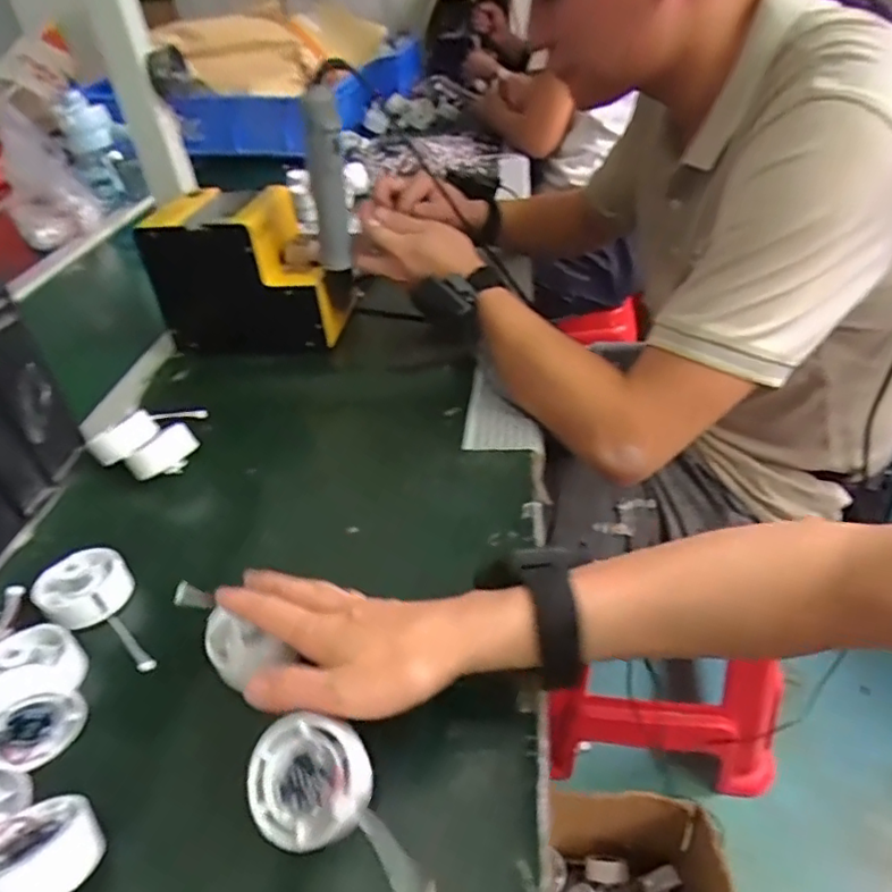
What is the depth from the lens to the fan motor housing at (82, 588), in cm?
46.7
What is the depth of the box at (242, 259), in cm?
73.7
